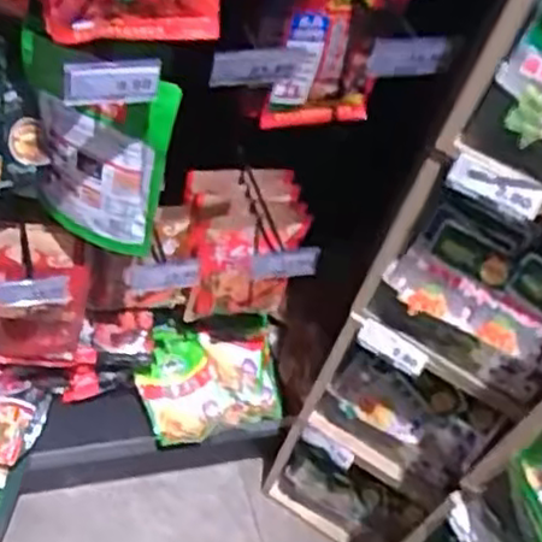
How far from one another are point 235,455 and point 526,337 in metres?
0.698

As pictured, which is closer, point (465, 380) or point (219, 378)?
point (465, 380)

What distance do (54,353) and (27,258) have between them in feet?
0.635

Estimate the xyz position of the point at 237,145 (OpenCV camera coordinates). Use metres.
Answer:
(-0.059, -0.195, 1.306)

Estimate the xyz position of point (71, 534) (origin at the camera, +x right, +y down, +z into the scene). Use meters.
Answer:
(-0.383, 0.510, 1.485)

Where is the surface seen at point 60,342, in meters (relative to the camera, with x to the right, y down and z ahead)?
(-0.342, 0.117, 1.273)

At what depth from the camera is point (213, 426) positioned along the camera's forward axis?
1.483 m

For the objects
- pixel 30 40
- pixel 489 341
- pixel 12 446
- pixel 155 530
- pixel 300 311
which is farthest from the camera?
pixel 300 311

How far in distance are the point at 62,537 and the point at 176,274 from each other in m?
0.651

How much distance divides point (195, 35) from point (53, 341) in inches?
23.82

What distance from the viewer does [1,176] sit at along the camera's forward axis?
3.474ft

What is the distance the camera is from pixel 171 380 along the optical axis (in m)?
1.488

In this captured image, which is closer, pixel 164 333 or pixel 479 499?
pixel 479 499

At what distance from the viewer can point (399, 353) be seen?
1134mm

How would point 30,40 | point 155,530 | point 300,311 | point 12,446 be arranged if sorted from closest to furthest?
point 30,40 < point 12,446 < point 155,530 < point 300,311

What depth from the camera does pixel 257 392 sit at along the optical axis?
154.8 centimetres

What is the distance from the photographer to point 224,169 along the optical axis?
1.365 metres

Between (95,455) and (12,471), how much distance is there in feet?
0.582

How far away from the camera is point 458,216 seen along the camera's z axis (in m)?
1.084

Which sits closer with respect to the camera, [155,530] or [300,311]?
[155,530]

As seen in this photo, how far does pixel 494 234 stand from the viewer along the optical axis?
1085 millimetres

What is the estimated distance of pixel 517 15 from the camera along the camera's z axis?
884mm

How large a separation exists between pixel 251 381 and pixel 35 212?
1.896ft
